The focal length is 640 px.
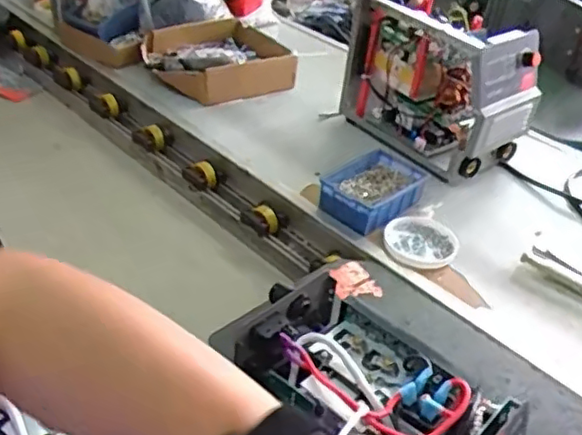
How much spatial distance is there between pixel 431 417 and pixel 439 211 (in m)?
0.519

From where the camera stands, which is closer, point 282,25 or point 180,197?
point 180,197

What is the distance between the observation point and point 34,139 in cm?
118.4

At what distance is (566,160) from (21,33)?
1.189 metres

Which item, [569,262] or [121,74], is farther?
[121,74]

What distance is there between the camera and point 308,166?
1.162 m

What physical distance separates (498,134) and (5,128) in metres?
0.914

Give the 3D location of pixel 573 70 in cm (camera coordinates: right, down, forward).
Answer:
(61.8, -32.2, 140.3)

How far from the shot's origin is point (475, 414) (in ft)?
1.624

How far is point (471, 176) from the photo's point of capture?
3.386ft

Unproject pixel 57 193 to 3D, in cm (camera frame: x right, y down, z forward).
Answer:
(-40.9, -4.2, 111.3)

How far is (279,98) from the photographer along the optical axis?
49.19 inches

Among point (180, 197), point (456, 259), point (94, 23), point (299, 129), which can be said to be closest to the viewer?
point (456, 259)

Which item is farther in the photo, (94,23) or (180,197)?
(94,23)

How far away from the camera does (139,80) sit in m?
1.231

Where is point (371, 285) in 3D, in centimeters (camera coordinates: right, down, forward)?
(10.1, 8.6, 80.4)

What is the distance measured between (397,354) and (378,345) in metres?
0.017

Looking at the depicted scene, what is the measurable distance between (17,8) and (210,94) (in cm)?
66.0

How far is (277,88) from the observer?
1247 millimetres

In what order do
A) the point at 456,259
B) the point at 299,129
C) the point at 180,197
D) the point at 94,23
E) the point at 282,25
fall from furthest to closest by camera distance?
the point at 282,25 > the point at 94,23 > the point at 299,129 > the point at 180,197 > the point at 456,259

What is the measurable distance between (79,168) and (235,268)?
14.96 inches

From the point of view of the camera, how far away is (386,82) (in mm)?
1095

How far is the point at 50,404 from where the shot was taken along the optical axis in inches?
10.72
